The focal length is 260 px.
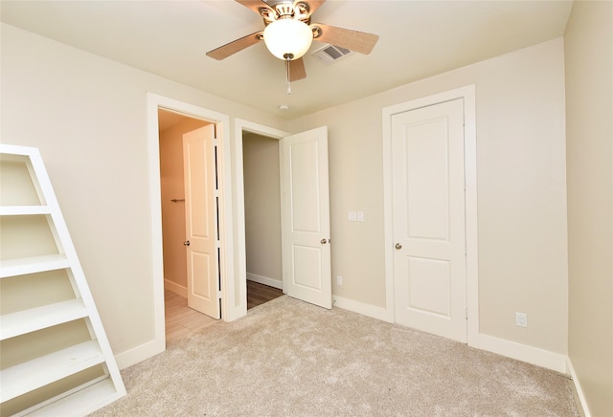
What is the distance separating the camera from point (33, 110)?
1.76 meters

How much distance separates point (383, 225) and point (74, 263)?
8.73ft

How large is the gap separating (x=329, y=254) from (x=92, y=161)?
245 cm

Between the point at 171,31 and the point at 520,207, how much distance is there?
2938mm

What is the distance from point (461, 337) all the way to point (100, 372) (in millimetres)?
3043

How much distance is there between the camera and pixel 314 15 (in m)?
1.66

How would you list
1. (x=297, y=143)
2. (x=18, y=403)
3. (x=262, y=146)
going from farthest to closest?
(x=262, y=146) → (x=297, y=143) → (x=18, y=403)

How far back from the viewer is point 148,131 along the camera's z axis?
231 cm

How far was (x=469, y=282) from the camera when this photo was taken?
2365 millimetres

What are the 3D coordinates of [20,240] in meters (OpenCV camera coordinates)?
(-1.85, 0.21, 1.69)

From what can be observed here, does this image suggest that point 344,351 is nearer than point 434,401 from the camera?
No

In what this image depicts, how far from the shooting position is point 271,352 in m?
2.31

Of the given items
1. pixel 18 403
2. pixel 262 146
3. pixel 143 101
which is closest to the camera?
pixel 18 403

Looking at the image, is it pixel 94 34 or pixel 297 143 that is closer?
pixel 94 34

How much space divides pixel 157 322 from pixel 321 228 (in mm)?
1936

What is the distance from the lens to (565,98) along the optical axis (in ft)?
6.29

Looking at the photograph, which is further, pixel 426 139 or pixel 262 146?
pixel 262 146

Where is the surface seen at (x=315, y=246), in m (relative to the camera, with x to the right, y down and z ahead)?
(0.12, 0.48, 3.32)

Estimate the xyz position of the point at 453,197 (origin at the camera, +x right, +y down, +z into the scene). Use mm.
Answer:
(1369, -103, 2432)

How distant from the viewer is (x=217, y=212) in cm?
297

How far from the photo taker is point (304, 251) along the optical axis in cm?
347

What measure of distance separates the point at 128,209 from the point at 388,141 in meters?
2.57

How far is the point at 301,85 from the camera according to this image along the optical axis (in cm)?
266
